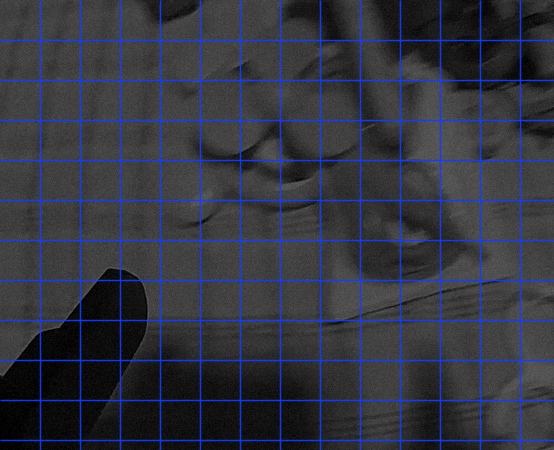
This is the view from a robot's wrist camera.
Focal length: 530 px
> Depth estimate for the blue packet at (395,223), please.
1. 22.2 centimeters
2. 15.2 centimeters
1.
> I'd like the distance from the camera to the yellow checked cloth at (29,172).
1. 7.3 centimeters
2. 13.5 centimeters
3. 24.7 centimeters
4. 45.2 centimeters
3.
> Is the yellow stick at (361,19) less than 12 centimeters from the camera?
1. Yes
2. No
2.
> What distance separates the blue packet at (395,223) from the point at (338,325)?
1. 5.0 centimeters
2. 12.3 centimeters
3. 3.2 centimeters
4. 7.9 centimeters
1.
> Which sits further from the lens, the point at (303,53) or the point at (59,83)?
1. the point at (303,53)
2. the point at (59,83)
2.
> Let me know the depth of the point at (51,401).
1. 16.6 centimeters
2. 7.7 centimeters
2.
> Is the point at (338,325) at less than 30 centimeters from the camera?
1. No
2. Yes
2.
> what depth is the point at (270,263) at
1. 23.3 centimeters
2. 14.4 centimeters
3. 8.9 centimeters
1.
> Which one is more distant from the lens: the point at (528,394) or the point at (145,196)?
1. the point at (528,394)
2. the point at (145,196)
2.
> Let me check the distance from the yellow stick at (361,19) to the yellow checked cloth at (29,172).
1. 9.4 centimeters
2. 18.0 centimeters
2.
